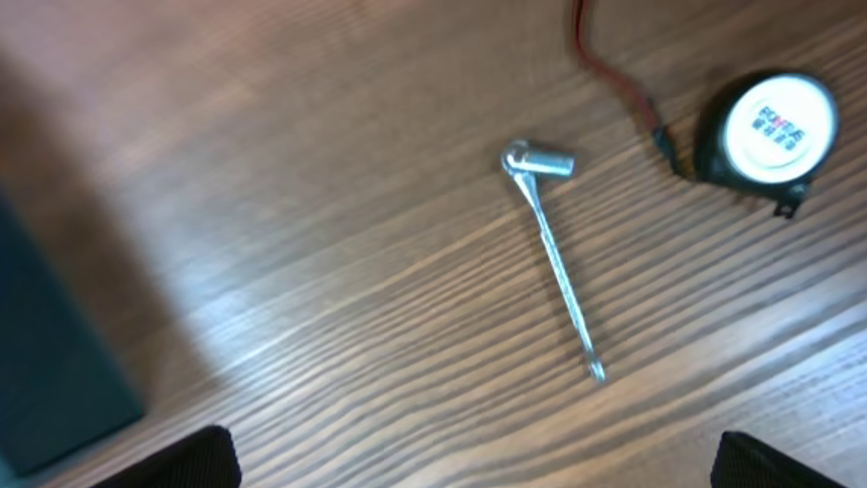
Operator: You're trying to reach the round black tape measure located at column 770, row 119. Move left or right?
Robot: Right.
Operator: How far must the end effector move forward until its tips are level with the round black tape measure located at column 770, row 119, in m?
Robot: Roughly 0.151 m.
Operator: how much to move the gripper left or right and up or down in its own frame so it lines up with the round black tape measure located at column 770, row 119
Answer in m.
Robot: 0.127 m right / 0.043 m up.
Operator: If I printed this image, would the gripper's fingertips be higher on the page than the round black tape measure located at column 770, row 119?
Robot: No.
